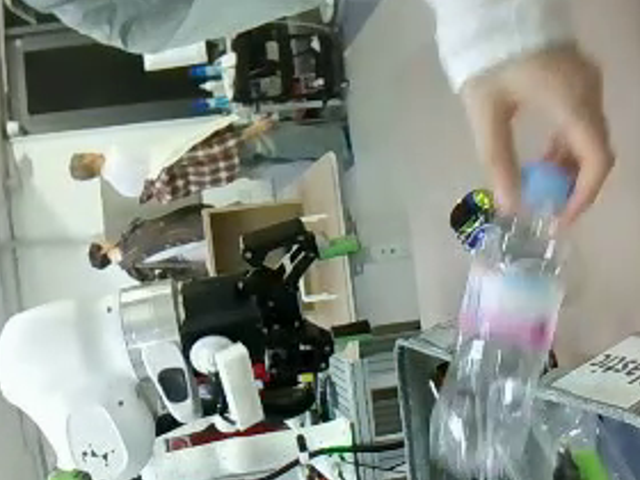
(1) How much distance separates the camera from the point at [616, 280]?
Solution: 0.60 m
(2) Hey, which is nearer the camera, the point at [339, 458] or the point at [28, 65]?
Solution: The point at [339, 458]
(3) What's the depth of the point at [549, 88] in this frame?
Solution: 0.44 m
(4) Compute the depth of the point at [266, 209] in camera coordinates.
Solution: 2.60 m
(5) Would you say the point at [259, 115] sits under 1.9 m away from the camera?
Solution: No
(6) Range to the point at [579, 186]?
Solution: 0.45 m
(7) Estimate how far the point at [579, 186] lies from the point at [549, 88] in the physical scene.
Solution: 0.06 m
